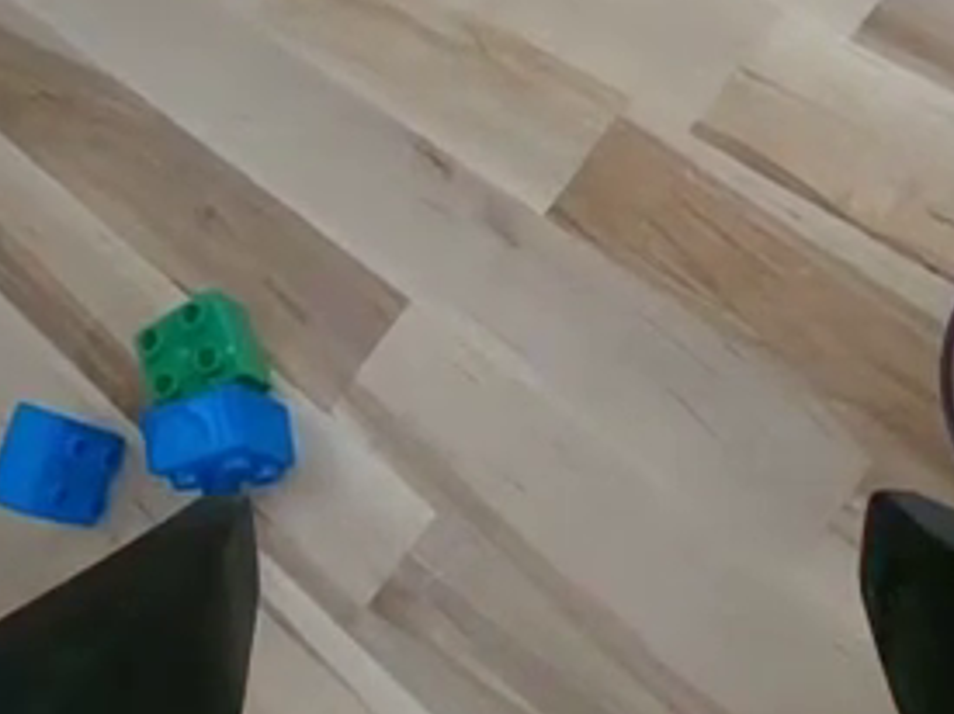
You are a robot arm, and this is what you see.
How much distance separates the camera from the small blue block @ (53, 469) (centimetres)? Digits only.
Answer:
34.7
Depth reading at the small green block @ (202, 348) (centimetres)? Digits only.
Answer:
34.6
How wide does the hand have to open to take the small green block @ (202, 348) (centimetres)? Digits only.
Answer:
3.7
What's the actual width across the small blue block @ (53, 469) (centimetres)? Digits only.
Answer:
3.5
